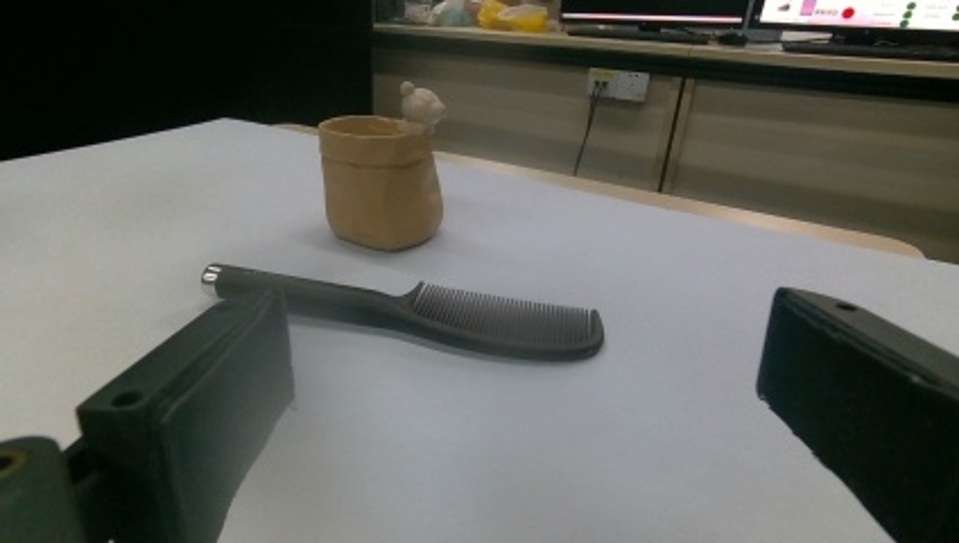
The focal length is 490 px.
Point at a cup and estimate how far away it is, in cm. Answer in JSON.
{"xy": [381, 184], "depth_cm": 31.5}
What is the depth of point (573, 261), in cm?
33.2
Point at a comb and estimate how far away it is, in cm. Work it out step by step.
Pixel: (433, 313)
Opposite edges: (201, 277), (601, 341)
Size in the image = √((601 − 201)² + (341 − 277)²) = 405 px
Actual size ≈ 21.7 cm
Distance = focal length × actual size ÷ size in the image = 490 × 21.7 ÷ 405 = 26.3 cm
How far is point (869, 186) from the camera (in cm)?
122.0
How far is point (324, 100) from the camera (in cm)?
148.1
